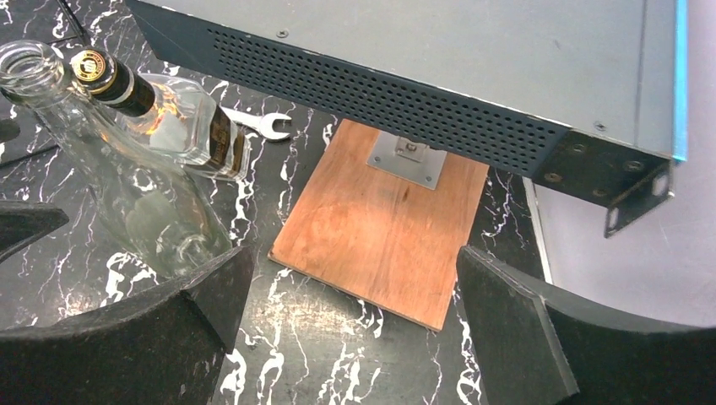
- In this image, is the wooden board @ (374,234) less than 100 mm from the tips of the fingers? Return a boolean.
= False
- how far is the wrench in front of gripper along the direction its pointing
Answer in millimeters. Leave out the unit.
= 352
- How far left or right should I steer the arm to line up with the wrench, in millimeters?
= 136 left
